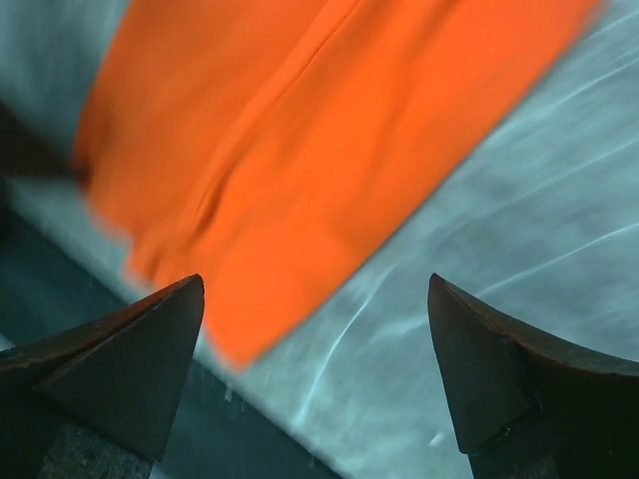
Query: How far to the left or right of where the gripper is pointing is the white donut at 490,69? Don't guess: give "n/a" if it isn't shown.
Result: n/a
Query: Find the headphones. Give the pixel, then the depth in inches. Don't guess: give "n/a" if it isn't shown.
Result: n/a
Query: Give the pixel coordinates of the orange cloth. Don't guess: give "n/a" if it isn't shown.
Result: 300,149
